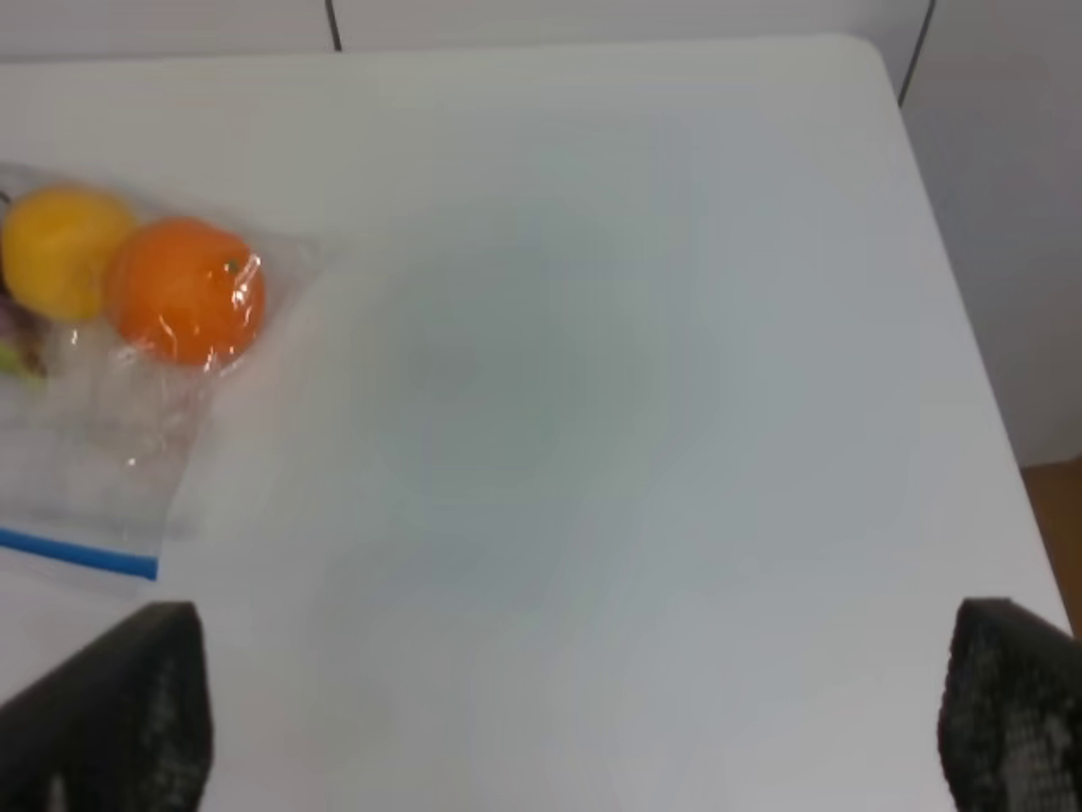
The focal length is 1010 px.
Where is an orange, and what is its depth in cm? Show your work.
Pixel: (191, 288)
Opposite edges: (162, 356), (214, 227)
Apparent span = sqrt((214 - 162)^2 + (356 - 227)^2) = 139 px
True span: about 7.0 cm
Depth = focal length * true span / apparent span = 1010 * 7.0 / 139 = 50.9 cm
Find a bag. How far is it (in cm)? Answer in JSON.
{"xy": [102, 440], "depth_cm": 51.8}
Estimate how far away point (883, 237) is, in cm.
59.0
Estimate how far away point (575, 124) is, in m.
0.64
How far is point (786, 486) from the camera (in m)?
0.50
